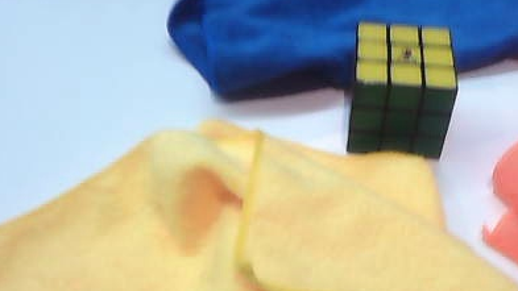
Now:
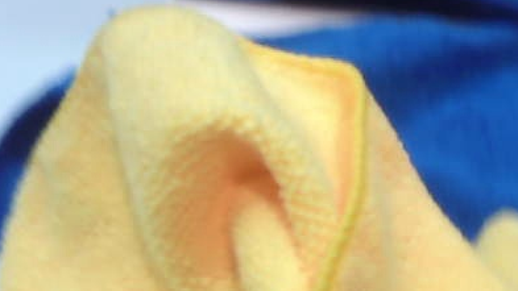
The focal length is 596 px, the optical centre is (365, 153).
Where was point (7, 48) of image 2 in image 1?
out of view
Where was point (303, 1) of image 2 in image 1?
out of view
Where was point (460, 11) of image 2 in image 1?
out of view
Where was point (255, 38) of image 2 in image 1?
out of view
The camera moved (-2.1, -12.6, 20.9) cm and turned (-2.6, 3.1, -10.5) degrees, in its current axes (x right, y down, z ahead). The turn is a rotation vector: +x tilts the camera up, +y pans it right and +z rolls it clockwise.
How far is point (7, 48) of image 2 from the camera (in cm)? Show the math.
Same point in image 1: out of view, so can't triangulate
Depth by eye ≈ 23.0 cm
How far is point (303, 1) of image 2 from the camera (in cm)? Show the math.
Same point in image 1: out of view, so can't triangulate
Depth by eye ≈ 29.6 cm
